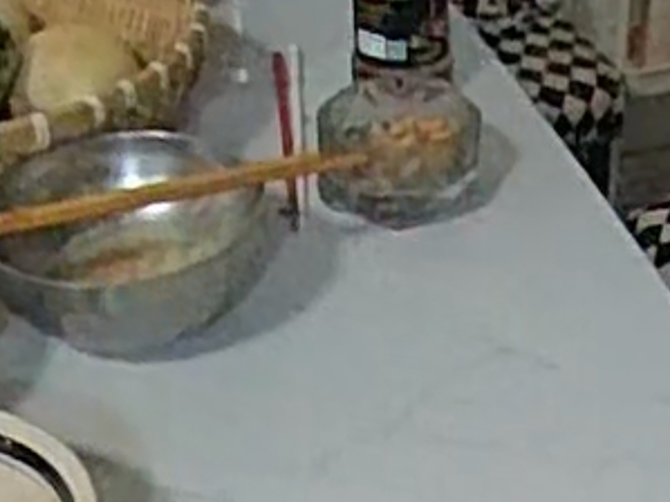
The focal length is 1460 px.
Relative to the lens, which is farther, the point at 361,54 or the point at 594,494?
the point at 361,54

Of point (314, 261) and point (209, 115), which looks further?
point (209, 115)

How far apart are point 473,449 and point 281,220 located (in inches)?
9.26

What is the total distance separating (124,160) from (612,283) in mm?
283

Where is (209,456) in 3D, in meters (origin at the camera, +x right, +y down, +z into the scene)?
(-0.059, 0.097, 0.686)

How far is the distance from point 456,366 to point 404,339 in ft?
0.113

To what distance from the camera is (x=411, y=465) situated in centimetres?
68.9

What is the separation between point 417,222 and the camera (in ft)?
2.876

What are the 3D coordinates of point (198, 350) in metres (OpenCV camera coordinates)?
(-0.072, 0.052, 0.762)

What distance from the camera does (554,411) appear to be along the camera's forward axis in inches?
28.27

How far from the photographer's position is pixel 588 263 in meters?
0.839

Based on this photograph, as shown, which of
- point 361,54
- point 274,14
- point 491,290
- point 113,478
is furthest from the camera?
point 274,14

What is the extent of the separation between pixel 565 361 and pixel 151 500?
23.0cm

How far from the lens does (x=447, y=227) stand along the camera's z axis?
87.1cm

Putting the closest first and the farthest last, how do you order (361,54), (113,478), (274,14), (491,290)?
1. (113,478)
2. (491,290)
3. (361,54)
4. (274,14)

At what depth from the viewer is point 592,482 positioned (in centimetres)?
67.2

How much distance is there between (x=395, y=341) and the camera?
772mm

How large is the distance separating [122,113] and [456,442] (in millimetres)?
283

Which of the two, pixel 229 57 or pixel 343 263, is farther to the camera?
pixel 229 57

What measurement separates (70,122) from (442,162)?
0.218 m

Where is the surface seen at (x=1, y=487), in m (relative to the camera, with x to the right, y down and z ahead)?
(-0.146, 0.103, 0.633)

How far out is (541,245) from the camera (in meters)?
0.849

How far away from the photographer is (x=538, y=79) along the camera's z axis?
1.698 metres
